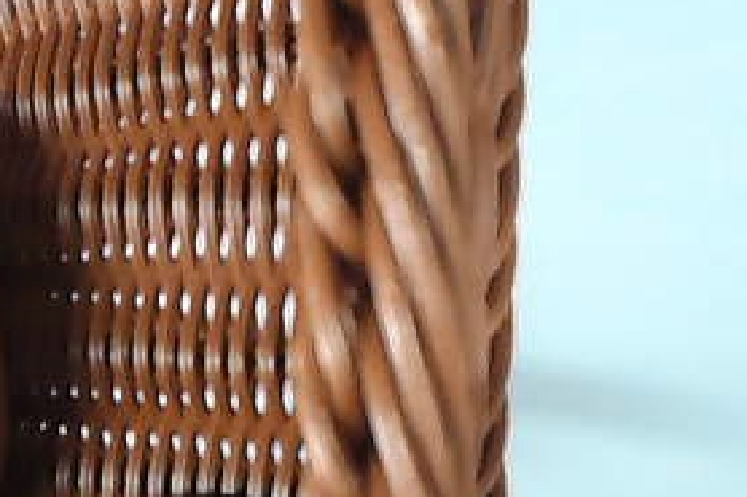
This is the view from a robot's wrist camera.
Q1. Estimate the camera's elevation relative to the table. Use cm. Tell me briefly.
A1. The lens's height over the table is 27.6 centimetres.

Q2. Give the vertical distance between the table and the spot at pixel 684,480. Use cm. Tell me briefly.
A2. The spot at pixel 684,480 is 0.0 centimetres above the table.

